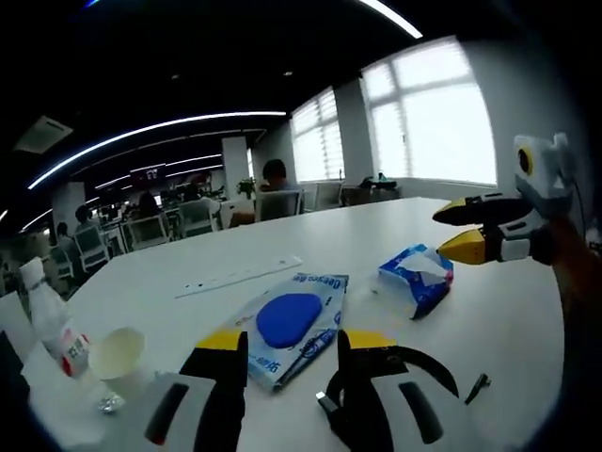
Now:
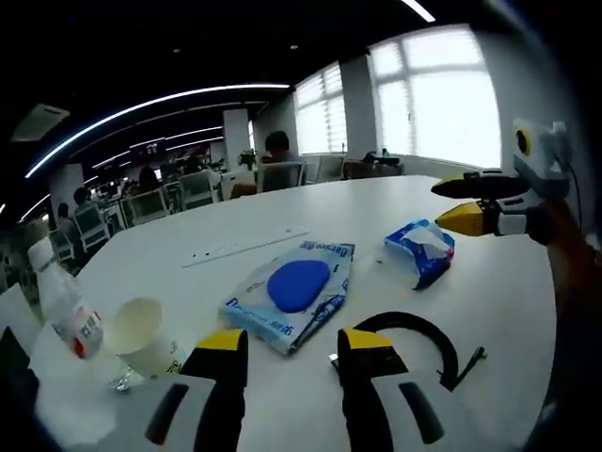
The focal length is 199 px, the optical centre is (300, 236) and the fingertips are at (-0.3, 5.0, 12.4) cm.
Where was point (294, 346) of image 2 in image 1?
[280, 383]
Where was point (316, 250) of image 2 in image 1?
[308, 282]
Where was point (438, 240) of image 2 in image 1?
[436, 266]
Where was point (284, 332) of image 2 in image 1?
[270, 369]
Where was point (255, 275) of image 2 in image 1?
[246, 308]
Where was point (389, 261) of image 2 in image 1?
[385, 291]
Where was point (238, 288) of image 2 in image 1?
[228, 321]
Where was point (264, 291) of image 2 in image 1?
[253, 325]
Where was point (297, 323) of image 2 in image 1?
[284, 359]
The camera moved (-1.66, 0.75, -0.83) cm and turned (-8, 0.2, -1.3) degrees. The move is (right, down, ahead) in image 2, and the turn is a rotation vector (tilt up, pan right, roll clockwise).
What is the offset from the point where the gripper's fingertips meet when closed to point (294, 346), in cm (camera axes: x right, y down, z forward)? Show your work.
In image 1: (280, 383)
Lens distortion: too large to triangulate
Estimated depth ≈ 18.3 cm
Right of the camera ≈ -0.5 cm
Down from the camera ≈ 11.3 cm
Offset = (right, down, depth) − fingertips = (-0.5, 11.3, 18.3) − (-0.3, 5.0, 12.4) = (-0.2, 6.3, 5.9) cm
If I closed now, would that point be between the fingertips? no
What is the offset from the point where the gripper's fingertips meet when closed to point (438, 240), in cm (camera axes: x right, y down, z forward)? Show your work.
In image 1: (436, 266)
Lens distortion: too large to triangulate
Estimated depth ≈ 25.4 cm
Right of the camera ≈ 21.6 cm
Down from the camera ≈ 0.6 cm
Offset = (right, down, depth) − fingertips = (21.6, 0.6, 25.4) − (-0.3, 5.0, 12.4) = (21.9, -4.4, 13.0) cm
If I closed now, would that point be between the fingertips? no
